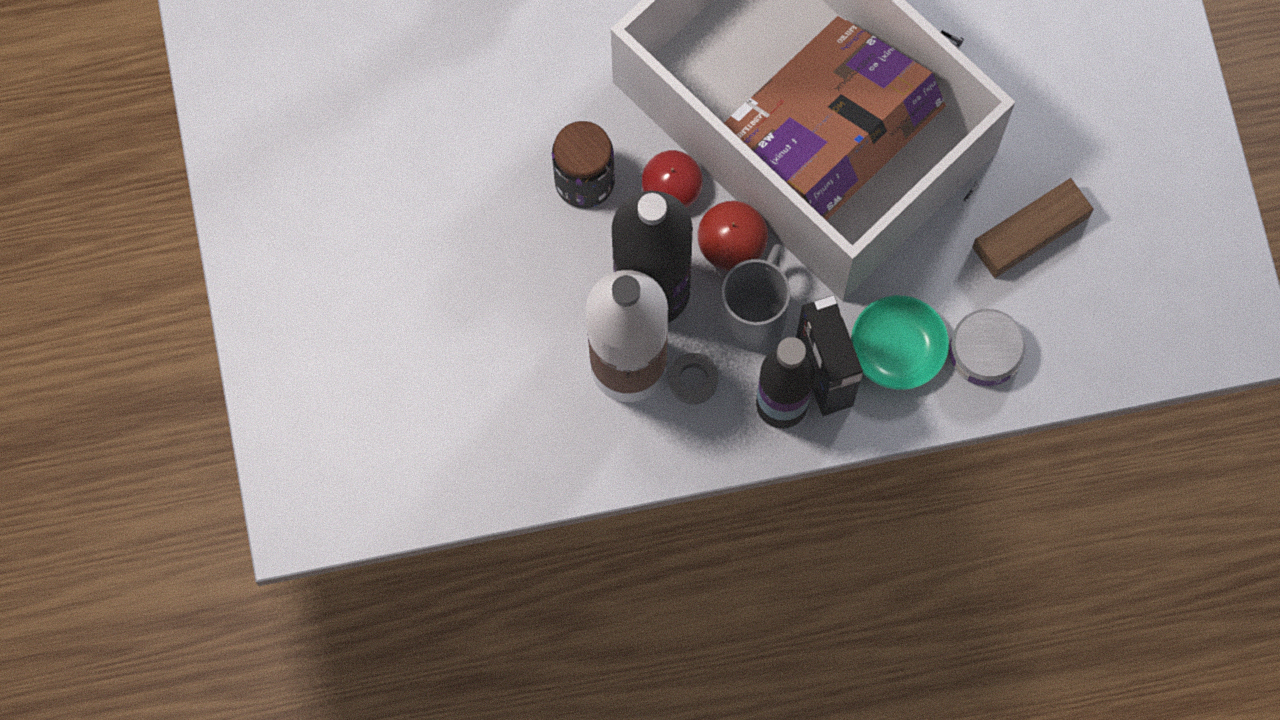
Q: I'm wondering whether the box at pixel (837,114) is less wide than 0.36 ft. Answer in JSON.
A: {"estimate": false}
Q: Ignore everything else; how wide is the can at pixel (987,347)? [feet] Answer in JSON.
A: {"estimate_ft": 0.3}
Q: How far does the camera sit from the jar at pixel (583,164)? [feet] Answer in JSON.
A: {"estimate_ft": 10.4}
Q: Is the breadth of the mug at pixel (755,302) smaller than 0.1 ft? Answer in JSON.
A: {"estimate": false}
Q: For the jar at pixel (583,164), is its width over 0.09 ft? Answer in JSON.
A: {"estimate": true}
